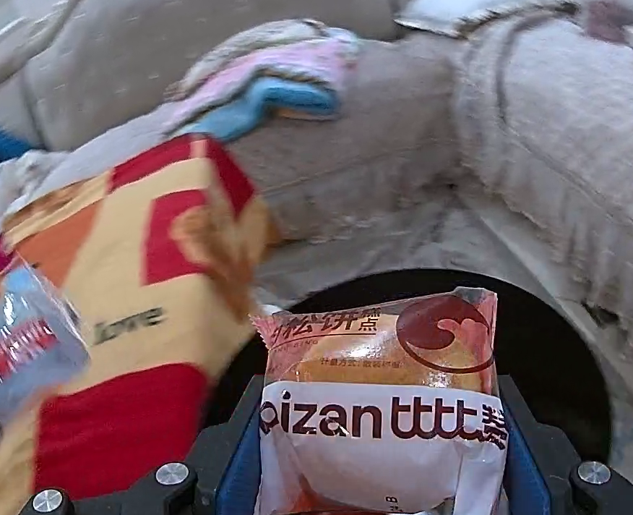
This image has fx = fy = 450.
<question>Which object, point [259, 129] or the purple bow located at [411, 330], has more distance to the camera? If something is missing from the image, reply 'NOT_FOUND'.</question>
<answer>NOT_FOUND</answer>
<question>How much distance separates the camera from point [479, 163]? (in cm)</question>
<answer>103.6 cm</answer>
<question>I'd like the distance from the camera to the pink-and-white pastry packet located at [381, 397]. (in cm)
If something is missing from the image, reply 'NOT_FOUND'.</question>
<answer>9.5 cm</answer>
